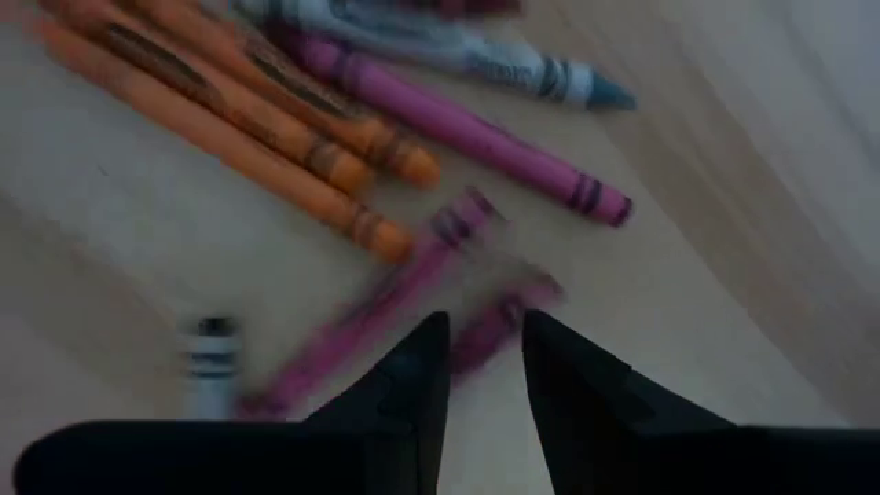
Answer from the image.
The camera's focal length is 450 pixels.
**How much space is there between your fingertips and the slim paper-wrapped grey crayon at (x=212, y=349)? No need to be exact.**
approx. 65 mm

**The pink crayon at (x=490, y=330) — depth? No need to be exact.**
approx. 109 mm

